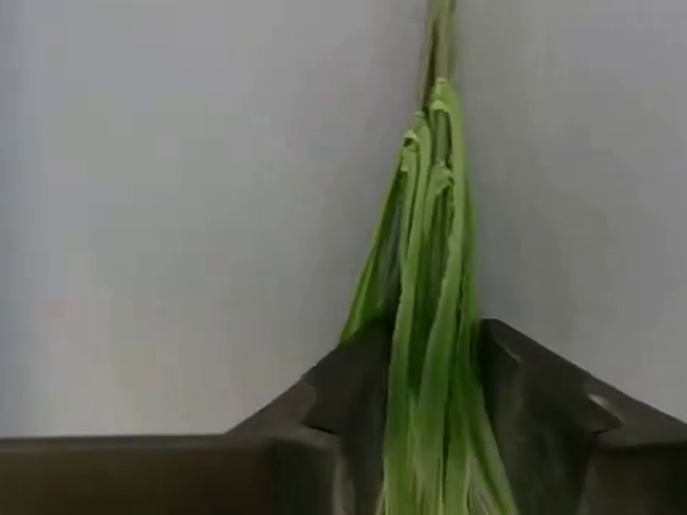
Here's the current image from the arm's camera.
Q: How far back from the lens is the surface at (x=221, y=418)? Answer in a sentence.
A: Relative to the camera, the surface at (x=221, y=418) sits at a depth of 4.9 in.
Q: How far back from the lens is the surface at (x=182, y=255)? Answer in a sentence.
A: Relative to the camera, the surface at (x=182, y=255) sits at a depth of 4.7 in.
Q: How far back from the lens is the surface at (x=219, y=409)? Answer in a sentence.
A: Relative to the camera, the surface at (x=219, y=409) sits at a depth of 4.9 in.
